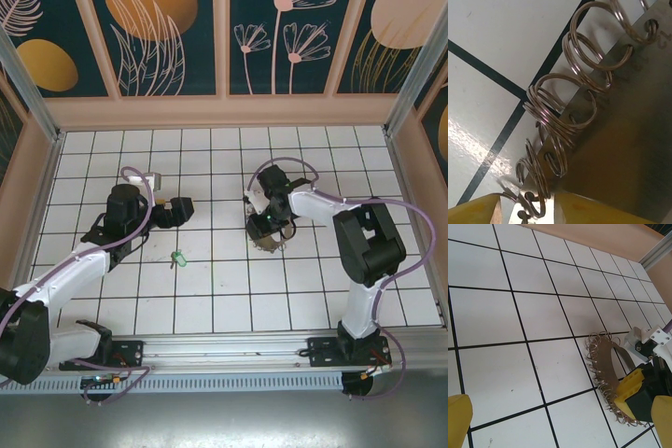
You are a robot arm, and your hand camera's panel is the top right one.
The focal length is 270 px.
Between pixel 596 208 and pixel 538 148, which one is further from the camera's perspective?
pixel 538 148

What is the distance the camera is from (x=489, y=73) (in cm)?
10.3

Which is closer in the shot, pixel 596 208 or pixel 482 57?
pixel 596 208

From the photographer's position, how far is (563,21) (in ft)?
0.31

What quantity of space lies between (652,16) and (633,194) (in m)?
0.06

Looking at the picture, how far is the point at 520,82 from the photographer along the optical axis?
10.1cm

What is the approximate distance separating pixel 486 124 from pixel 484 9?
1.80 inches

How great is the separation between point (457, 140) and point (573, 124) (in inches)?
2.03

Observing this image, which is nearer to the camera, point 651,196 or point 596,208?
point 596,208

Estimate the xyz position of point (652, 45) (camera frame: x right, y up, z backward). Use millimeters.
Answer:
(30, 22, -92)

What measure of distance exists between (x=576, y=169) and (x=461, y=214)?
0.05m

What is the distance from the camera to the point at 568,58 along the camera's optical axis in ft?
0.32

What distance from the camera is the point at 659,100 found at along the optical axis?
9.5cm

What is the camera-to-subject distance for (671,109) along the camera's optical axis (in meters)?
0.10

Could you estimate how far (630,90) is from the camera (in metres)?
0.10

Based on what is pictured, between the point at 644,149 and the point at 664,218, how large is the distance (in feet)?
0.09

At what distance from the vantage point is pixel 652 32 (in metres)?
0.09

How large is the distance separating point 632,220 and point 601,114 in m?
0.04

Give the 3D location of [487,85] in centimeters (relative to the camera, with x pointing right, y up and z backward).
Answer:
(-2.9, 1.1, -10.4)

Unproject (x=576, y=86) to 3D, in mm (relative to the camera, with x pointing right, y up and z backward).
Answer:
(6, 9, -99)

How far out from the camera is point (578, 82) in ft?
0.32
